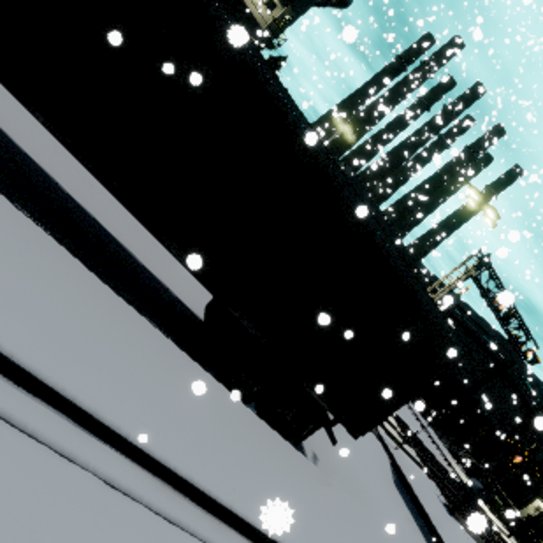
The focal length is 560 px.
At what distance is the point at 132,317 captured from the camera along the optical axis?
7674 mm

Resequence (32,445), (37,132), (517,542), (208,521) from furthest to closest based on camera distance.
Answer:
(517,542) → (37,132) → (208,521) → (32,445)

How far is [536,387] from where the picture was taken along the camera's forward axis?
171ft

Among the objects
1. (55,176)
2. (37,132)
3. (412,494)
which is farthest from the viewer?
(412,494)

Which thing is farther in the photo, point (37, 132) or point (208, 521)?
point (37, 132)

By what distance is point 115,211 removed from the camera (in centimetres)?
1263

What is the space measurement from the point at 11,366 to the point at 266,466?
4150 mm

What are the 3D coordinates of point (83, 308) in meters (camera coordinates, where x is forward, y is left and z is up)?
(6.57, 2.12, -0.47)

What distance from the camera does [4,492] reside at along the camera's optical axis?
13.0 ft

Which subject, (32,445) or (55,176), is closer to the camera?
(32,445)

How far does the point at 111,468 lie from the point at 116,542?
72 cm

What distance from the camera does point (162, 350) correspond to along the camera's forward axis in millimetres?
7678

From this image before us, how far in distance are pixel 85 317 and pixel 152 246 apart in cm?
678

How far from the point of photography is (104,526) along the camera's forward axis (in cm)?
453

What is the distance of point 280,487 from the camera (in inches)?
300

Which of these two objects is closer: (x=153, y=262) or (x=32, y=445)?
(x=32, y=445)

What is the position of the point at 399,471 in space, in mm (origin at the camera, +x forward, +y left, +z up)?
(18106, -4359, -6845)

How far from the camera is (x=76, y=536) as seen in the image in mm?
4199

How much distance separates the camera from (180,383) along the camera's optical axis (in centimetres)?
733

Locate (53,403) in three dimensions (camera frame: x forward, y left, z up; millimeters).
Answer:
(4997, 1897, -1192)

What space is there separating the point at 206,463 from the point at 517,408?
5551cm

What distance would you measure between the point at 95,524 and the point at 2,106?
366 inches

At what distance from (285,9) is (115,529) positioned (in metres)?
37.9
